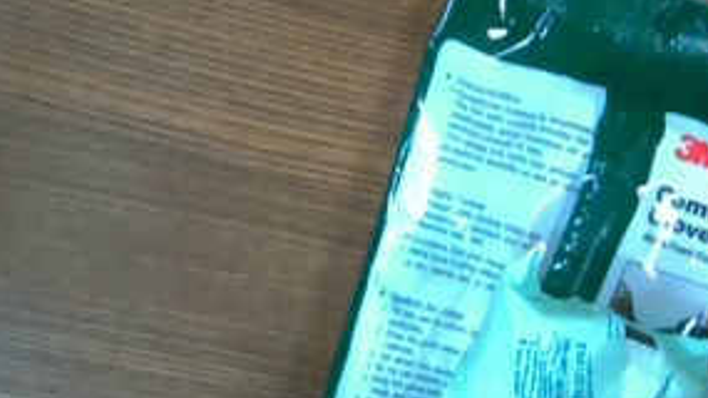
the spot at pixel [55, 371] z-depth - 9.5 inches
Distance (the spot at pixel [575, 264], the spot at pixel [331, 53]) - 3.8 inches
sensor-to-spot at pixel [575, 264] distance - 9.9 inches
